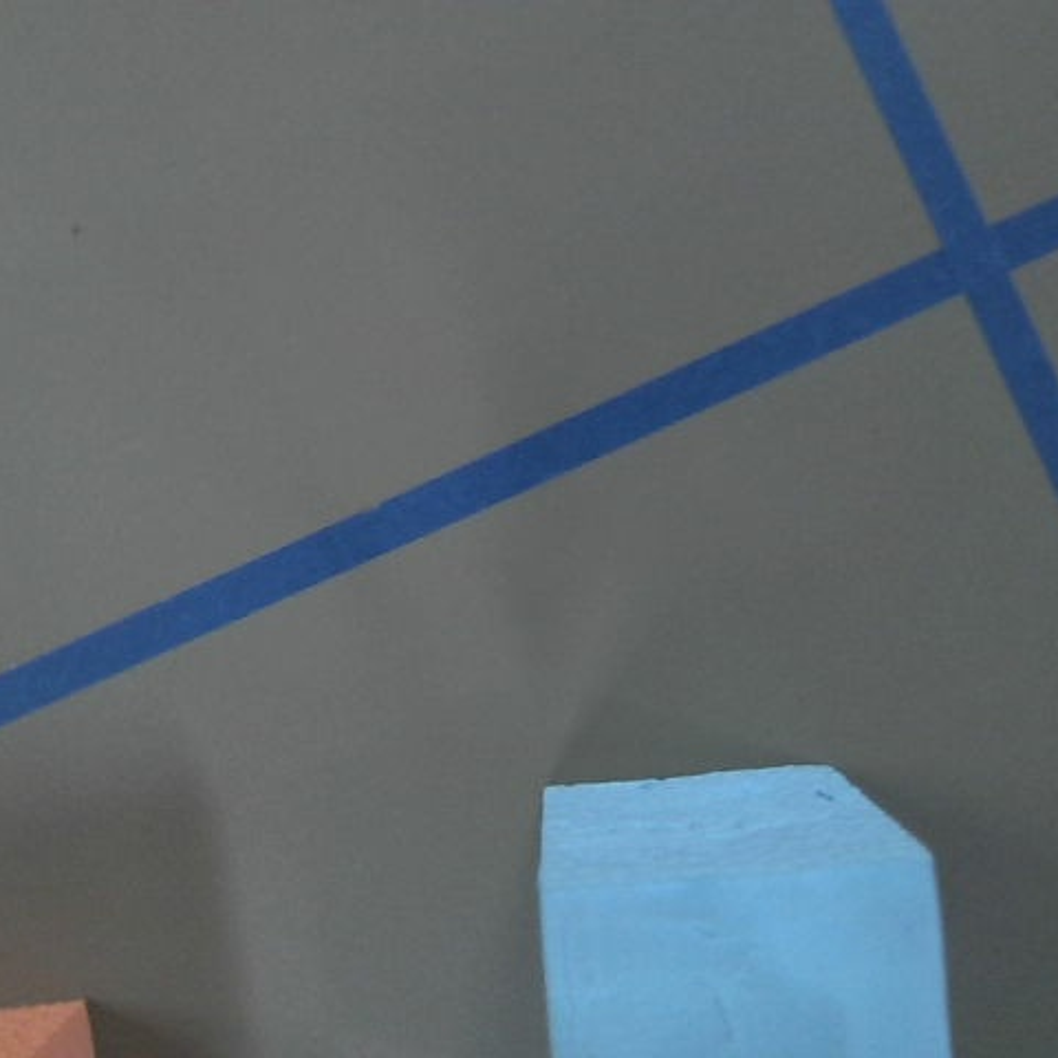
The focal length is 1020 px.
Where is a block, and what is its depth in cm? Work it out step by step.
Location: (746, 915)
Endpoints: (541, 911), (942, 911)
Span in the image = 942 - 541 = 401 px
Actual span ≈ 5.8 cm
Depth = focal length · actual span / span in the image = 1020 · 5.8 / 401 = 14.8 cm
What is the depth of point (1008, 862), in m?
0.208
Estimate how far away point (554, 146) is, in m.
0.207
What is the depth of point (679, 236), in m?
0.207
